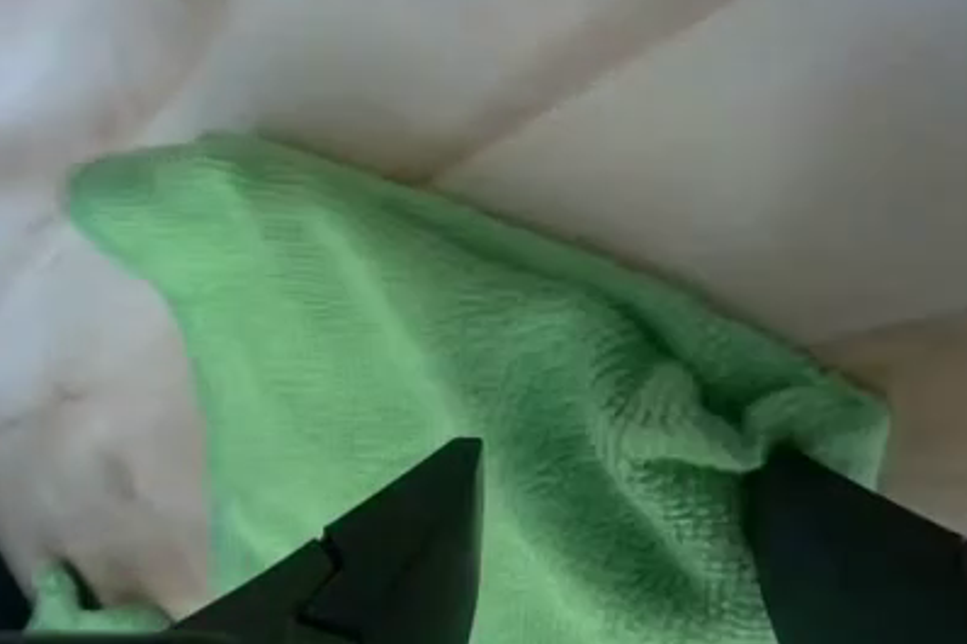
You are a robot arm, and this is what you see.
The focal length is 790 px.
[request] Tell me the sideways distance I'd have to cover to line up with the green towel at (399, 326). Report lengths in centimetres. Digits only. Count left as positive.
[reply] 3.5
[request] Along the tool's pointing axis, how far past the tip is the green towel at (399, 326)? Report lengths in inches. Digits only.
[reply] 1.2
